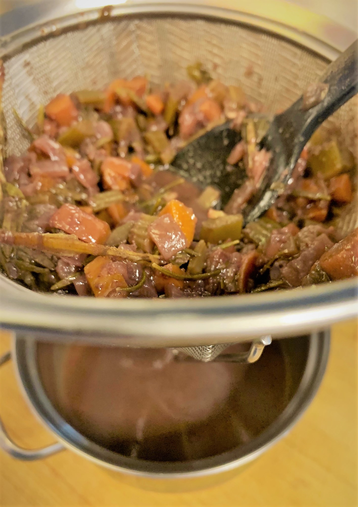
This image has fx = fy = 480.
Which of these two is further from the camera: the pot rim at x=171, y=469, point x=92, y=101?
I think point x=92, y=101.
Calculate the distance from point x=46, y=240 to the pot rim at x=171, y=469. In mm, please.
Roughly 161 mm in a straight line.
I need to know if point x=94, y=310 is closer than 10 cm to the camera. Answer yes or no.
No.
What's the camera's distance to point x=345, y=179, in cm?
The camera is 36.4 cm from point x=345, y=179.
